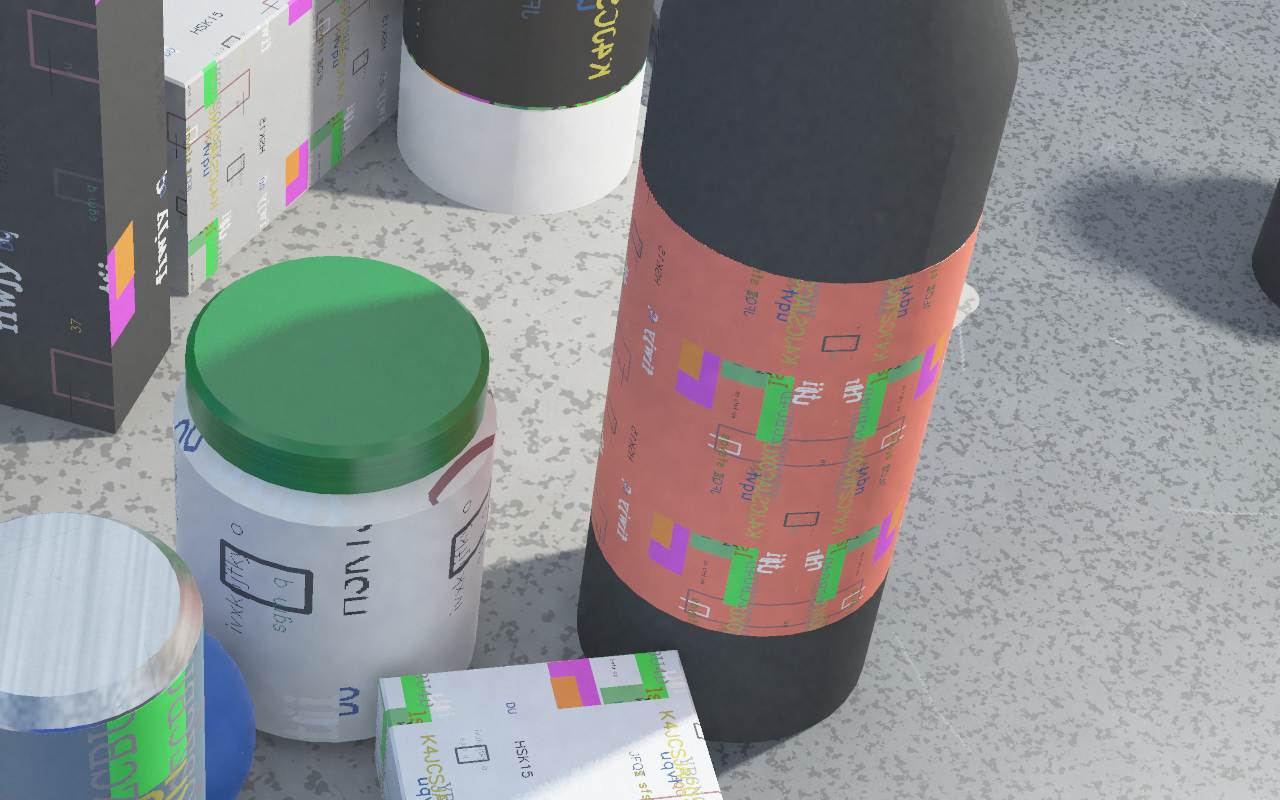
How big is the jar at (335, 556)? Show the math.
True span ≈ 11.6 cm
Edges: (335, 256), (335, 741)
Span in the image = 741 - 256 = 485 px
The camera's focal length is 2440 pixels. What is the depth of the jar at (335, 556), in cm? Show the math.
Distance = focal length · true span / span in the image = 2440 · 11.6 / 485 = 58.4 cm
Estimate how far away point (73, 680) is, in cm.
42.9
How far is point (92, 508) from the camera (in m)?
0.64
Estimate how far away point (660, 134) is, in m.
0.51
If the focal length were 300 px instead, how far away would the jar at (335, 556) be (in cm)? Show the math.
Distance = focal length · true span / span in the image = 300 · 11.6 / 485 = 7.2 cm
